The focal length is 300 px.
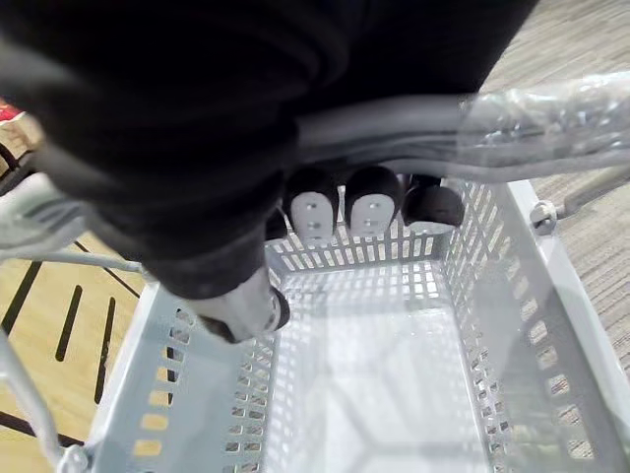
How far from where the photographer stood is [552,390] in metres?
0.16

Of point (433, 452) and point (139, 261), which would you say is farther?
point (433, 452)

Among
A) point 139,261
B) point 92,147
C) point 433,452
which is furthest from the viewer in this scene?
point 433,452

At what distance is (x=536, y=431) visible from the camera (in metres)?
0.18

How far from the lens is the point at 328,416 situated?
1.094ft

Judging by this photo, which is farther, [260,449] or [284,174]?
[260,449]

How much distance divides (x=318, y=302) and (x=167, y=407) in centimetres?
22.6

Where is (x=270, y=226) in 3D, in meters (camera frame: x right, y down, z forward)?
(-0.014, -0.008, 0.110)

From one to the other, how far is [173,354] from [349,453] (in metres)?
0.21

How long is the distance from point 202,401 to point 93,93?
0.860 ft

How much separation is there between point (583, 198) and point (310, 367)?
0.30 m

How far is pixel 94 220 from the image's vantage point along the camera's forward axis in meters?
0.06

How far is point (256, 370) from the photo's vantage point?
327 mm

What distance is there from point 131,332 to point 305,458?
0.23 m

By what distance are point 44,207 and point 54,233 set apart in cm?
1.1

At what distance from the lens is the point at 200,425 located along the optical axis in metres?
0.24

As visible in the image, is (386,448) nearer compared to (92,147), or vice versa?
(92,147)

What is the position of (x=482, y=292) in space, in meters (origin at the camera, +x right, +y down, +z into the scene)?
(0.157, 0.041, 0.266)

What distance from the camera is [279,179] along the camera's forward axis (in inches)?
2.74

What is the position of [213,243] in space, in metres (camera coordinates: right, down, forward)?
(-0.021, -0.001, 0.066)

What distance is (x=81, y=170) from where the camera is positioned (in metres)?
0.05

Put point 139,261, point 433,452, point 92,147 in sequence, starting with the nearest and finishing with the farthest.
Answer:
point 92,147 → point 139,261 → point 433,452

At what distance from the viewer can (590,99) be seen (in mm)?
65
